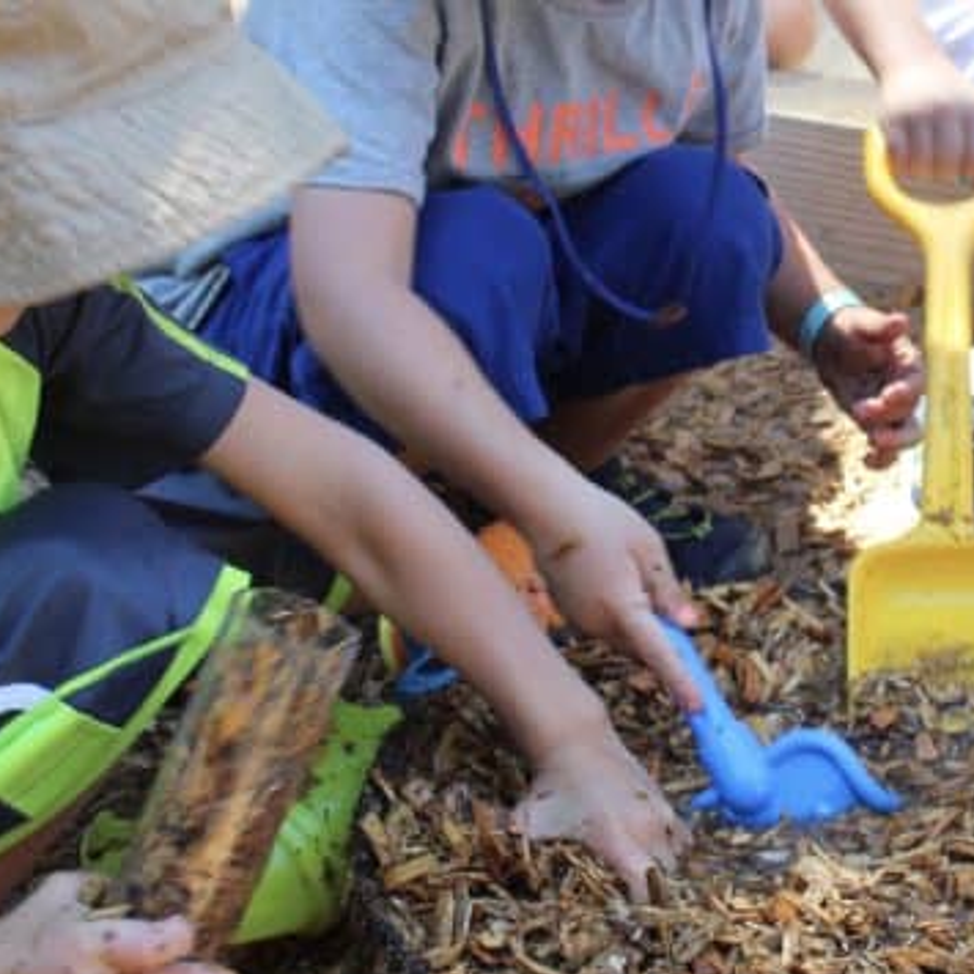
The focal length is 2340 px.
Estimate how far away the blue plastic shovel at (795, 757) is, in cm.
177.7
